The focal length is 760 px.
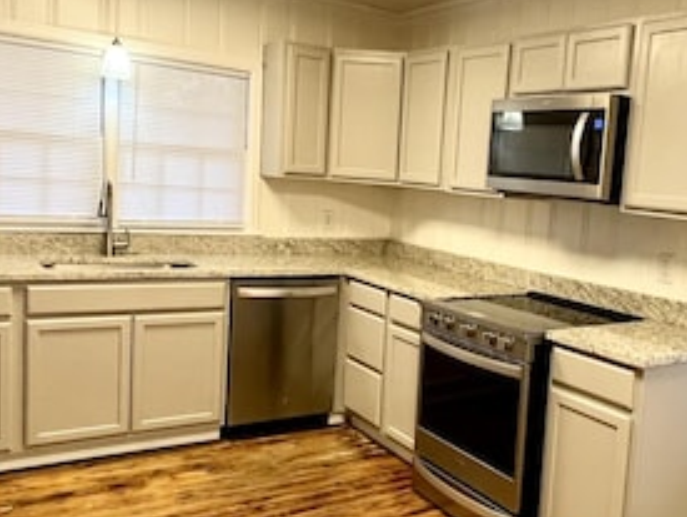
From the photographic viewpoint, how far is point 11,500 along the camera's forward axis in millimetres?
3568

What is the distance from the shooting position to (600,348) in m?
2.61

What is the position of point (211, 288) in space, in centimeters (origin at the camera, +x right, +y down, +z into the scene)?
(-64, 15, 410)

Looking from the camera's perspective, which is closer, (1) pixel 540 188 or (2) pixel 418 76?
(1) pixel 540 188

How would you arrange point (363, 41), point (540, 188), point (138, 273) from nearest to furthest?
point (540, 188), point (138, 273), point (363, 41)

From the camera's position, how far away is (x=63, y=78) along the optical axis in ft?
14.0

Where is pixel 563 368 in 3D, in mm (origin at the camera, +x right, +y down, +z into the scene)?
(855, 424, 2810)

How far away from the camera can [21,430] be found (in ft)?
12.6

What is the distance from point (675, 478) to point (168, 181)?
3196 mm

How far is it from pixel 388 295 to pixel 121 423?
1.45 m

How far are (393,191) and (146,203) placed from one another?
157cm

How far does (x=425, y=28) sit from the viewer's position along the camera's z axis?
4882 mm

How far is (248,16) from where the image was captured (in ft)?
15.2

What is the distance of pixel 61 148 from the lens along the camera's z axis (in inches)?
170

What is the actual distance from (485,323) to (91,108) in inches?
98.8

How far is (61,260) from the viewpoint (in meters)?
4.27

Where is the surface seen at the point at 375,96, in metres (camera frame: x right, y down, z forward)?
(0.22, -0.96, 4.54)

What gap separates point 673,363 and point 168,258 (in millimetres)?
2950

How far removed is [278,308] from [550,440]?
1.83 meters

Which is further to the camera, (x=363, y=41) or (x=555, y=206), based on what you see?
(x=363, y=41)

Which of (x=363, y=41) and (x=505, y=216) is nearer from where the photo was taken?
(x=505, y=216)

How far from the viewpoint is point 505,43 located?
3.61m

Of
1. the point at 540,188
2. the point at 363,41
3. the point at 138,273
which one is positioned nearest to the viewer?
the point at 540,188
